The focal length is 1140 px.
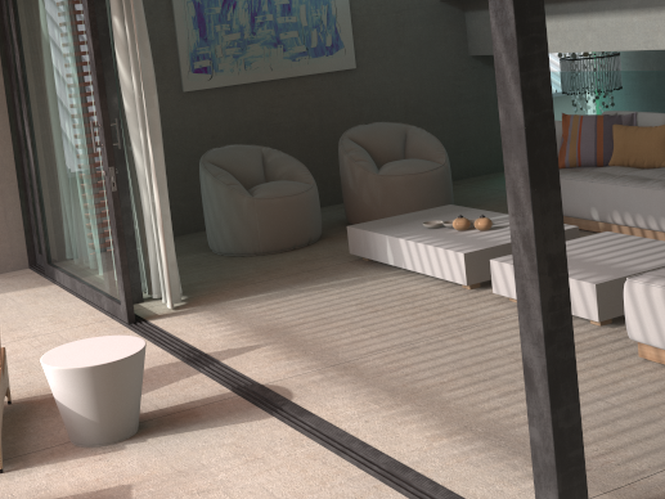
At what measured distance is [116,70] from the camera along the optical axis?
7393 mm

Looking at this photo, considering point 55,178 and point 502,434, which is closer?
point 502,434

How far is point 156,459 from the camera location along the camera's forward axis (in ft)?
16.2

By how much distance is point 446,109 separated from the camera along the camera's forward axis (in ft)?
36.2

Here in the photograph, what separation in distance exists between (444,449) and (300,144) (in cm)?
595

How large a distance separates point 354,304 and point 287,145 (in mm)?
3515

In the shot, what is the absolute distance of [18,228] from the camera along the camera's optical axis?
30.1ft

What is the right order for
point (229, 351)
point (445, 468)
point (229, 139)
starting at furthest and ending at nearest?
point (229, 139)
point (229, 351)
point (445, 468)

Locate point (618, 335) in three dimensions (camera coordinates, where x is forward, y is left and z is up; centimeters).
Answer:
(587, -145, -43)

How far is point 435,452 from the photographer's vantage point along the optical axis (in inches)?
183

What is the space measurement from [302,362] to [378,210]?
131 inches

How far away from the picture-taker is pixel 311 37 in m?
10.2

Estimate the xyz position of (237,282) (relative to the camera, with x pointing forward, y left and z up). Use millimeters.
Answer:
(7915, 659, -222)

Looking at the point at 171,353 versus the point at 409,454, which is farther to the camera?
the point at 171,353

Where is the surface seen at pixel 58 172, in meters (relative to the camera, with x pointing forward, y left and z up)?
(8.03, 1.95, 0.54)

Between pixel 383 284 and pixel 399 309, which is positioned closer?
pixel 399 309

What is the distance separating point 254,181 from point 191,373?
322cm

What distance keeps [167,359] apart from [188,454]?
4.78 feet

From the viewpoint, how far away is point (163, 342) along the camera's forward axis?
6.61 meters

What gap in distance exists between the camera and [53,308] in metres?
7.83

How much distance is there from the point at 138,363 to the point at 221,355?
1132 mm

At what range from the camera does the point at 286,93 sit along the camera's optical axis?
10.2 metres

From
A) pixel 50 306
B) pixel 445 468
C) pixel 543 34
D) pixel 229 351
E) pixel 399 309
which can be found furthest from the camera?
pixel 50 306
